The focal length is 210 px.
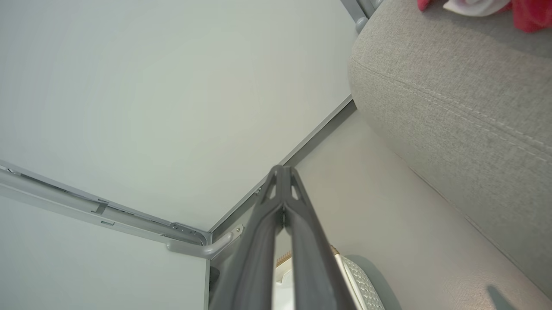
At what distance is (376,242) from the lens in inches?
18.89

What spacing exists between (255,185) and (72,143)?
0.59m

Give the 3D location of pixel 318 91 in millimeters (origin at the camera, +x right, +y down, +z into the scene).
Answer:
(132, -195, 655)

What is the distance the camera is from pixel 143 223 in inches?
30.34

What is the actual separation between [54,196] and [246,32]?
0.76 meters

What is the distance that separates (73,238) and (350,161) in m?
0.82

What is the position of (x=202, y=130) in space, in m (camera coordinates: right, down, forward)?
(-0.228, -0.073, 0.654)

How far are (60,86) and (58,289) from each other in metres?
0.49

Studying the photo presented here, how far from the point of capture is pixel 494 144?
15.3 cm

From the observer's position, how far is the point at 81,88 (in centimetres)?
51.8

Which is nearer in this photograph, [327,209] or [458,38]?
[458,38]

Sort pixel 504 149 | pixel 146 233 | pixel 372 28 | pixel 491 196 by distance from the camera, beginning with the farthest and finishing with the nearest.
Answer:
1. pixel 146 233
2. pixel 372 28
3. pixel 491 196
4. pixel 504 149

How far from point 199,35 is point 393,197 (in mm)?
614

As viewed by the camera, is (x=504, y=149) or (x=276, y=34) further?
(x=276, y=34)

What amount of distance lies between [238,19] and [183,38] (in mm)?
141

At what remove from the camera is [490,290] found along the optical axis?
1.029 feet

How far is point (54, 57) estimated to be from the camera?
0.47 m

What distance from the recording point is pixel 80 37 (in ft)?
1.50

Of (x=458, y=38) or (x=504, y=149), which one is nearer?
(x=504, y=149)

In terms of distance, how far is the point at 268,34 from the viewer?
54.0 centimetres

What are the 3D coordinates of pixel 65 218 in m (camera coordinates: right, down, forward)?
(-0.601, 0.185, 0.577)

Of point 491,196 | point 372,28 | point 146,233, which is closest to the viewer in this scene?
point 491,196

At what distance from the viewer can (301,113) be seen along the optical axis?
2.251 ft
